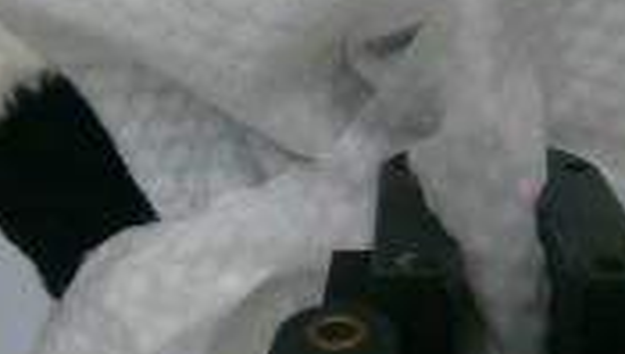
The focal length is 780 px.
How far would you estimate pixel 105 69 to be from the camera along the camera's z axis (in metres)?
0.11

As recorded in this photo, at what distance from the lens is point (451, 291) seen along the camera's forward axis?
7.5 centimetres

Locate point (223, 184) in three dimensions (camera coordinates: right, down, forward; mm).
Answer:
(-13, 1, 119)

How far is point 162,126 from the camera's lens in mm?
116

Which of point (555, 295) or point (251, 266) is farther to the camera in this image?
point (251, 266)

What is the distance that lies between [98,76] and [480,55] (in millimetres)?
55

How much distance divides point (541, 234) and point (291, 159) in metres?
0.04

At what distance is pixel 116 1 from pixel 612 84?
6.4 cm

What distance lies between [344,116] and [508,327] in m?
0.04

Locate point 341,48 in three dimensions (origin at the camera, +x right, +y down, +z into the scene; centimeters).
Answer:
(0.4, -1.6, 9.6)

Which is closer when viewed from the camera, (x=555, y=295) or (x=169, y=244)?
(x=555, y=295)

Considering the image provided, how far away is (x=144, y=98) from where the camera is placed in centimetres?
11.4

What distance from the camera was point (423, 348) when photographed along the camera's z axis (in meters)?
0.08

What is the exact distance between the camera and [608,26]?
96 mm

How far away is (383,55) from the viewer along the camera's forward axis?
9.6 cm

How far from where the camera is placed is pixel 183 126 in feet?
0.38

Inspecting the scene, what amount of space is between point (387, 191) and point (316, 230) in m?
0.02

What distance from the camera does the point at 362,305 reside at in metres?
0.07

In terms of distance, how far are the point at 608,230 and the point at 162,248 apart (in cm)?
5.7

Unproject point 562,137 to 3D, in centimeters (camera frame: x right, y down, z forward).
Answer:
(3.5, -0.6, 10.7)
